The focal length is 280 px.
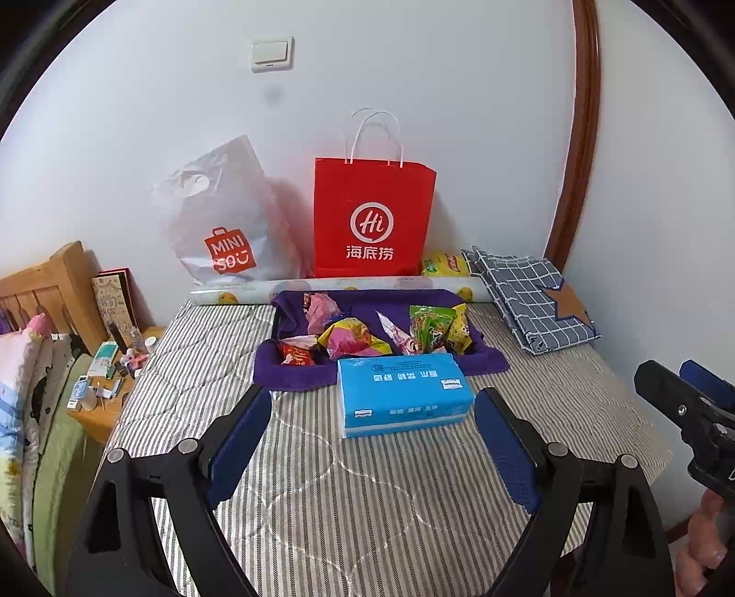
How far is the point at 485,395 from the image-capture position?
10.2 centimetres

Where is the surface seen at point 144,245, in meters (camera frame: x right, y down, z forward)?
(-0.618, -0.182, 0.561)

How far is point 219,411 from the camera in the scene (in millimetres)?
318

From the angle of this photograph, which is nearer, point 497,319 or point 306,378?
point 306,378

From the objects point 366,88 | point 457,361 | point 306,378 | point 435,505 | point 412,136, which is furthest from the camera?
point 412,136

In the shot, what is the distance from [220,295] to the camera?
498 mm

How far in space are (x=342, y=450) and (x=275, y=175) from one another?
551mm

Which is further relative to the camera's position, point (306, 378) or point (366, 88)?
point (366, 88)

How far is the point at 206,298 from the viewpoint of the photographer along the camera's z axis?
49.8 centimetres

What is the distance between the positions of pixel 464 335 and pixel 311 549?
1.112ft

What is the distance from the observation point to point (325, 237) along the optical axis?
544 mm

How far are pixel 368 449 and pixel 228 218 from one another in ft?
1.433

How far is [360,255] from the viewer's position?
573 millimetres

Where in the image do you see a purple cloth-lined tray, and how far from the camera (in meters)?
(294, 377), 0.353 meters

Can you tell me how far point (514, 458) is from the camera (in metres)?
0.072

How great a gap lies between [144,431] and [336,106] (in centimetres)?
66.7

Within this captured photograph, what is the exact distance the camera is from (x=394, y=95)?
471 mm

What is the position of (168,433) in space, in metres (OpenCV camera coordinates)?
(-0.264, 0.155, 0.270)

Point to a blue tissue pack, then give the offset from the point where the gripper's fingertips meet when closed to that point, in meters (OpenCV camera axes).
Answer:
(404,395), offset (0.036, 0.057, 0.173)
